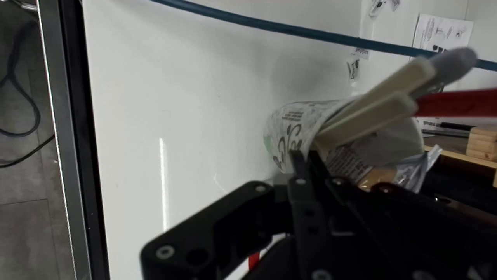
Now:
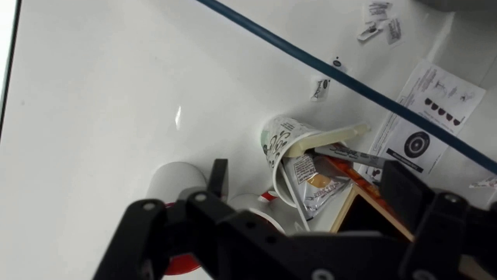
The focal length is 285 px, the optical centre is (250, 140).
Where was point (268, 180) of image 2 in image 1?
hidden
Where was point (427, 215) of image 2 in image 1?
on the gripper
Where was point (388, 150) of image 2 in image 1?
hidden
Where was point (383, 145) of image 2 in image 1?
hidden
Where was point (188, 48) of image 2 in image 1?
[243, 76]
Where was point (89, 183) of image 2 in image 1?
hidden
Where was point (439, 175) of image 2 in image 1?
hidden
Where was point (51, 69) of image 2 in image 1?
[133, 142]
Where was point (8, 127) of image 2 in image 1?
[110, 212]
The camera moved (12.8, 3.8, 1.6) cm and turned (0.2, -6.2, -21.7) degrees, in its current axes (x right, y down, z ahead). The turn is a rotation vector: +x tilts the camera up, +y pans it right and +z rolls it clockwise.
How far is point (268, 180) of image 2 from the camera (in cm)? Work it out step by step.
Same point in image 1: hidden, so can't triangulate
Estimated depth ~ 41.9 cm
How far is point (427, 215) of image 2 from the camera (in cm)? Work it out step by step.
Same point in image 1: it moves with the camera, so can't triangulate
Estimated depth ~ 9.7 cm
